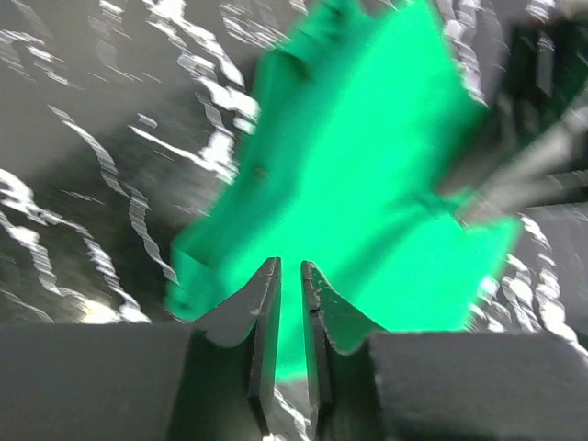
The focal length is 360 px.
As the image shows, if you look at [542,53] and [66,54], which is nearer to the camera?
[66,54]

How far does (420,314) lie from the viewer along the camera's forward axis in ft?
0.882

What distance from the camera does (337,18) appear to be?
0.235 meters

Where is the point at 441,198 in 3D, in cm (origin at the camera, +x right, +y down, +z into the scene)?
(10.6, -1.8, 26.0)

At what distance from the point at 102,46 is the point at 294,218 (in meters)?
0.140

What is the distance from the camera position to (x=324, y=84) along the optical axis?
206 mm

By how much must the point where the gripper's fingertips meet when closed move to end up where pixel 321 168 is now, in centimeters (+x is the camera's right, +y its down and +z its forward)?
(1.7, -5.2, 6.1)

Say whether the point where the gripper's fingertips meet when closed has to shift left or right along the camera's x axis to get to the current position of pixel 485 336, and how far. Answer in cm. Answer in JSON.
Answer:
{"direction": "right", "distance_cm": 2.0}

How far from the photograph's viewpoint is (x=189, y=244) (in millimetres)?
213

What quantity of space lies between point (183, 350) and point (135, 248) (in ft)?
0.621

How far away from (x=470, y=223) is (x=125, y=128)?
0.722ft

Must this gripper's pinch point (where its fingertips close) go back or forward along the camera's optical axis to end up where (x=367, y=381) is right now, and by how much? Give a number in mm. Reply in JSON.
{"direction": "back", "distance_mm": 106}

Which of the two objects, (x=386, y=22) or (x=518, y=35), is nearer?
(x=386, y=22)

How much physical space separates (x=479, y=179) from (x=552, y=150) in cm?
5.3

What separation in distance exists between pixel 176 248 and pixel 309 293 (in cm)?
12.9

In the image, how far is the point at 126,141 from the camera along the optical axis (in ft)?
0.652

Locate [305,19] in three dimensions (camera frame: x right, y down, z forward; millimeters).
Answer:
(7, -136, 236)

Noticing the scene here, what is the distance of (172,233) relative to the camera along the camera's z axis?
21.2 cm

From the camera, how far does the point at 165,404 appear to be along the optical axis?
30 mm

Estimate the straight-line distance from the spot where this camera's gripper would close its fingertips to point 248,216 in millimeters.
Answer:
75

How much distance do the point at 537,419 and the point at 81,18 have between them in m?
0.240

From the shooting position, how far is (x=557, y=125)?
0.198 meters

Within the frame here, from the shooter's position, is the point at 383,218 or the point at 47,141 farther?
the point at 383,218

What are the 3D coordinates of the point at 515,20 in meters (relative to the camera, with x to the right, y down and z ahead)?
(0.196, -0.181, 0.315)

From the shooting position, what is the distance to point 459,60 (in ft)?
0.957

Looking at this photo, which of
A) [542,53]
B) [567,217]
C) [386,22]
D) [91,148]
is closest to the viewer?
[386,22]

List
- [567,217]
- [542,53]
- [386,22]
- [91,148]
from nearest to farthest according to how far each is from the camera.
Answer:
[386,22], [91,148], [542,53], [567,217]
